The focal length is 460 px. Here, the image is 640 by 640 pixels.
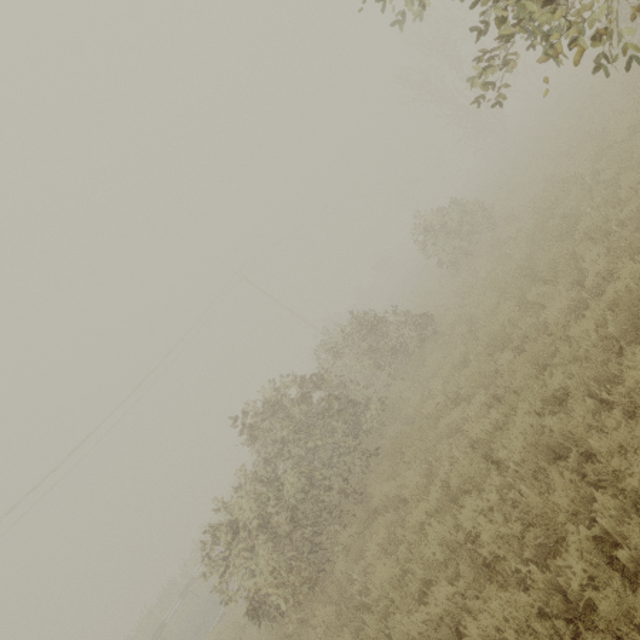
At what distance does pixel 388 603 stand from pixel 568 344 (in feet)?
15.2

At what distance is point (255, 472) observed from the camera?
11.3m

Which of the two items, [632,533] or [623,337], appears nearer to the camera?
[632,533]

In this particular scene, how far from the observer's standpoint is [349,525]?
9784 mm

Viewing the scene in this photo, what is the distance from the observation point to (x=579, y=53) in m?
3.13

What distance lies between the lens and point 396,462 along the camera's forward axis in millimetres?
9998

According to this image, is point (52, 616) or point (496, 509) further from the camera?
point (52, 616)

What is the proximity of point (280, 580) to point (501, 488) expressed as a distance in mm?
5005

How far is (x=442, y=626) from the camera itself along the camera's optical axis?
17.2 feet

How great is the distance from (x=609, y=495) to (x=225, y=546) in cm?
831

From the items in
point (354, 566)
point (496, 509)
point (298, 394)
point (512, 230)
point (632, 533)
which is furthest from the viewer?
point (512, 230)

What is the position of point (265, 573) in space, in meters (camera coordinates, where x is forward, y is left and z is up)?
(8.74, 0.94, -4.72)

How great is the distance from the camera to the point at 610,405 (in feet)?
17.1

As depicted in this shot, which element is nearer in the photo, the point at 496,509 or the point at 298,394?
the point at 496,509

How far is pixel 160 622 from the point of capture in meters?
23.3

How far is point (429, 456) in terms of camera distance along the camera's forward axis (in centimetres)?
849

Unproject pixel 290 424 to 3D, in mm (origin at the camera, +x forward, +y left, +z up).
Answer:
(11669, 670, -2614)

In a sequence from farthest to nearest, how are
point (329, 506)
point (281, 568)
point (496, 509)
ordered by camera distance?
point (329, 506) → point (281, 568) → point (496, 509)

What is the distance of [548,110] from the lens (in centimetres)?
2493
